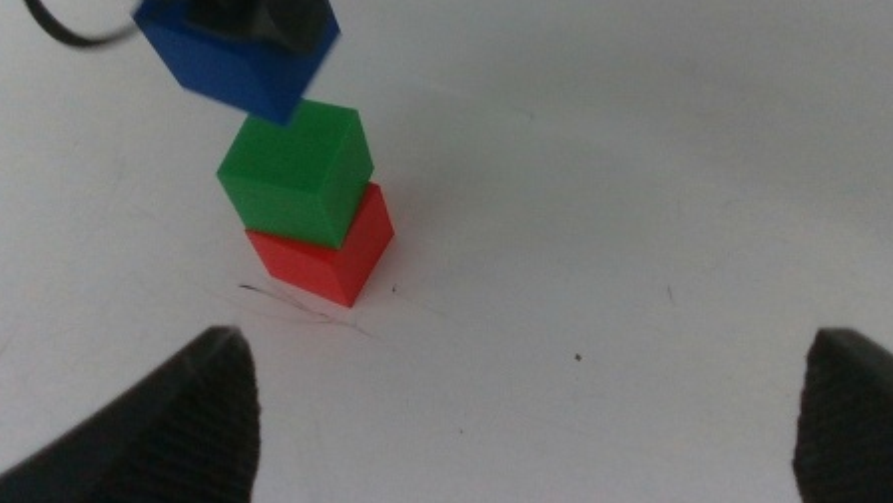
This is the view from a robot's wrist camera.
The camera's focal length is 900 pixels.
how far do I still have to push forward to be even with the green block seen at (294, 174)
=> That'd be 27.4 centimetres.
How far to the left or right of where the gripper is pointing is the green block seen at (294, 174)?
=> 9.0 centimetres to the left or so.
